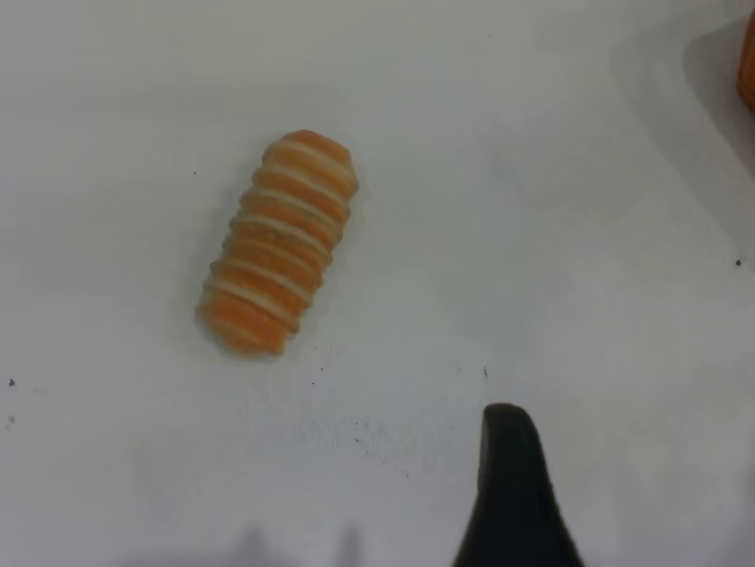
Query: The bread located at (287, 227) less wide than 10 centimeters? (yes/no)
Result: yes
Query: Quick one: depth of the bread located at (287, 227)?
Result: ~42.0 centimeters
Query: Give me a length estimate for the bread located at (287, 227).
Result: ~14.7 centimeters
